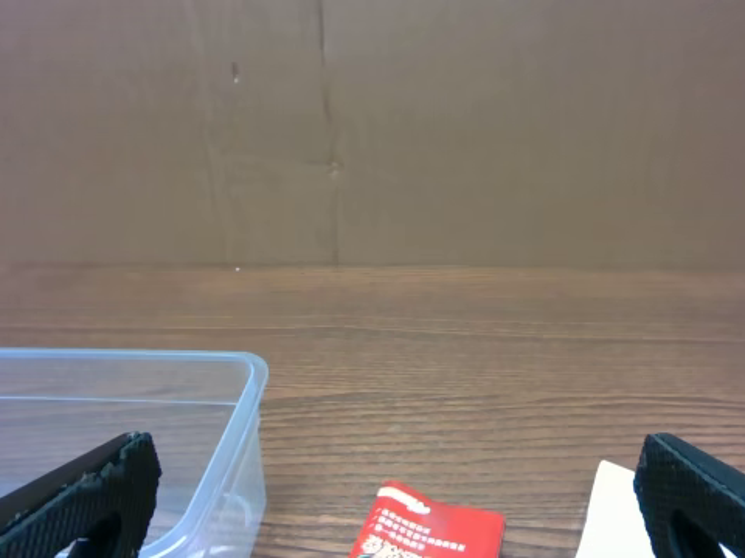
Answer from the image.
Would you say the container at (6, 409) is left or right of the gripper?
left

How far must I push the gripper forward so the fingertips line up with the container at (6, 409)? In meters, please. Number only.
0.18

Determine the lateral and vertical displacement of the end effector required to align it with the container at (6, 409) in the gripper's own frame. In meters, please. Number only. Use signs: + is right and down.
-0.24, 0.13

